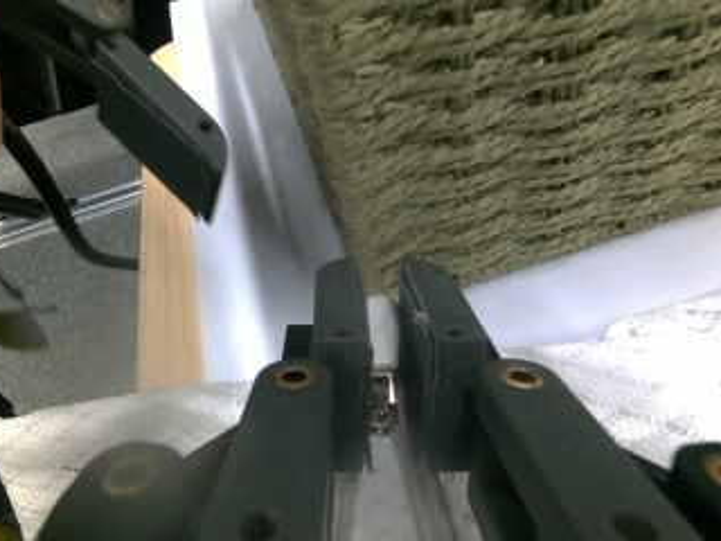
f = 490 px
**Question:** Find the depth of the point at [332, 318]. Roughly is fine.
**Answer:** 3 inches.

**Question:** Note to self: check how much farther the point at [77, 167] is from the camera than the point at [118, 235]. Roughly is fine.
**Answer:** 7 inches.

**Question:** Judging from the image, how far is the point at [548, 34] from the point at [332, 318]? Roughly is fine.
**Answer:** 3 inches.

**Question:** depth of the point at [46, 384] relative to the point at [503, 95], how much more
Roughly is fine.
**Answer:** 33 inches.

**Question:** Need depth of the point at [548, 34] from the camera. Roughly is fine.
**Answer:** 4 inches.

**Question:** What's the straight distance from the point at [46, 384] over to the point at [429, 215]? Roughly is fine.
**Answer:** 42 inches.

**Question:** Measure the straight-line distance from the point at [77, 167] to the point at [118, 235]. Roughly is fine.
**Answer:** 14 inches.

